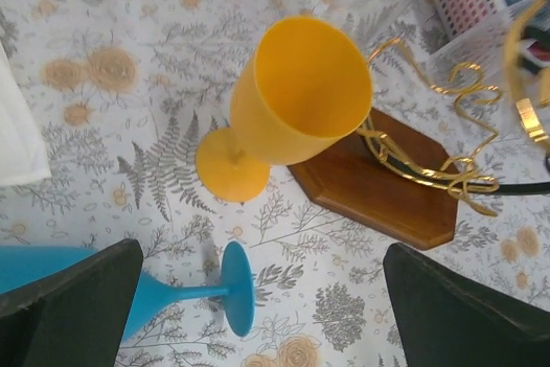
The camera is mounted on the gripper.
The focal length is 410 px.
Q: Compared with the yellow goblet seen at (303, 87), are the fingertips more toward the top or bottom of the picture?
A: bottom
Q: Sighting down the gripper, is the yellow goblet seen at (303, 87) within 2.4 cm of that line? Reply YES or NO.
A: NO
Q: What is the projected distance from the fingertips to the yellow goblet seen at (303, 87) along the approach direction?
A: 0.170 m
